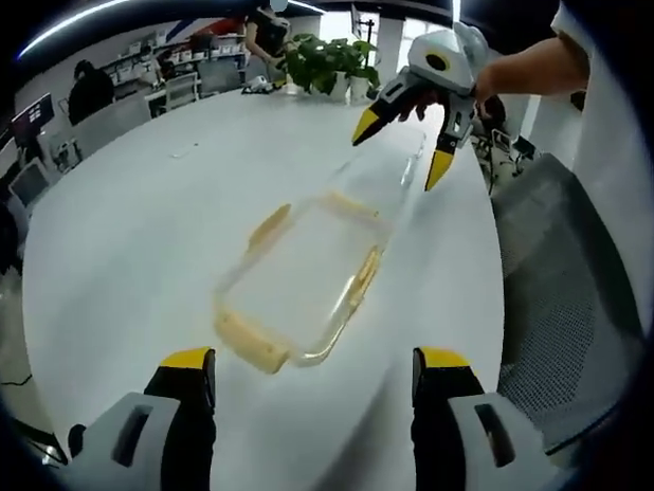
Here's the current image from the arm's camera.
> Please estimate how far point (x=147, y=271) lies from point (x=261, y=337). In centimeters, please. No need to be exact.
15 centimeters or so.
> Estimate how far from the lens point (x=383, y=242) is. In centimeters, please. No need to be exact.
24 centimeters.
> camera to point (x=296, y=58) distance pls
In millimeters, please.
The depth is 580 millimeters.
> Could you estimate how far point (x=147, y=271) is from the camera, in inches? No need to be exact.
The depth is 7 inches.
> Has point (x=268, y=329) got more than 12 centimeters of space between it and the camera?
yes
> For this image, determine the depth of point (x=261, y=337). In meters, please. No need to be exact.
It's roughly 0.16 meters from the lens.
